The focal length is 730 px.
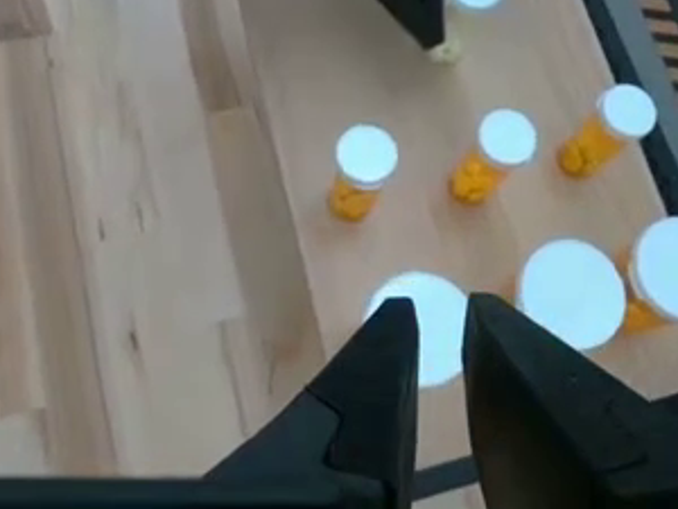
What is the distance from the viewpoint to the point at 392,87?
387 mm

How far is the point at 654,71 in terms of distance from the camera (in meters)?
1.561

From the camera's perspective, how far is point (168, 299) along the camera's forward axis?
19.37 inches

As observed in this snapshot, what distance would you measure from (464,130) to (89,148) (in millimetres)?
272

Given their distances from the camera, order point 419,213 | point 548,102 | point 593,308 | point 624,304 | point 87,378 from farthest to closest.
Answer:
point 87,378
point 548,102
point 419,213
point 624,304
point 593,308

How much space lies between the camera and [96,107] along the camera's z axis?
521mm

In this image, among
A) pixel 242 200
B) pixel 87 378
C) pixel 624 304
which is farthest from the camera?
pixel 242 200

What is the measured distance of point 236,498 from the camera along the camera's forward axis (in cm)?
3.6

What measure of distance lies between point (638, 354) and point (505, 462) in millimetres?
306

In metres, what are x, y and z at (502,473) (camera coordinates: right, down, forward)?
(0.019, 0.025, 0.086)

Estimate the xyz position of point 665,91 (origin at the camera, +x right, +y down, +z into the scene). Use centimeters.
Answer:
(71.4, -35.6, 154.8)

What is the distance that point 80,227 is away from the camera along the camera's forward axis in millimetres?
498

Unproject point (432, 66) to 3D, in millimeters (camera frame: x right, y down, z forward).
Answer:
(52, -103, 393)

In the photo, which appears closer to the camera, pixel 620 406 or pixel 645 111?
pixel 620 406

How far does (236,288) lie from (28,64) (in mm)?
222

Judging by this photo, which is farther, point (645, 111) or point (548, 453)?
point (645, 111)

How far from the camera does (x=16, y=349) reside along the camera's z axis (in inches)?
18.64

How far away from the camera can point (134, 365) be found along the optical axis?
47.9 cm

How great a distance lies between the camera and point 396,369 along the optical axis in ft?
0.264

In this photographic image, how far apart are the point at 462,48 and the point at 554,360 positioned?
343 mm

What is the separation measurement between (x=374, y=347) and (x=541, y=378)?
0.020 meters
